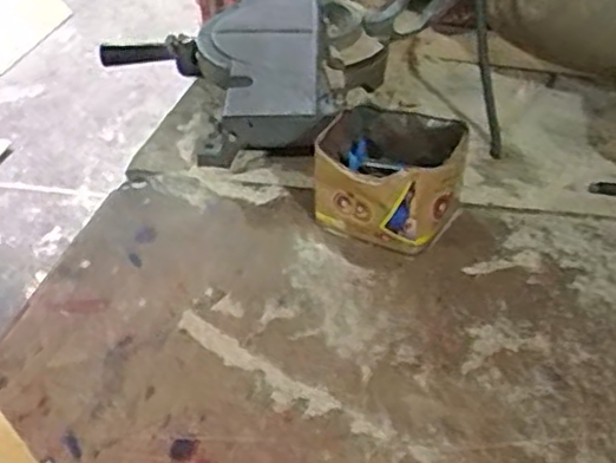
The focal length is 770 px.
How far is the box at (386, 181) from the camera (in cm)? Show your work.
Edges: (313, 177), (463, 177)
Physical size ≈ 13.8 cm
Size in pixels = 463 - 313 = 150 px
Depth = focal length · physical size / size in pixels = 770 · 13.8 / 150 = 70.8 cm
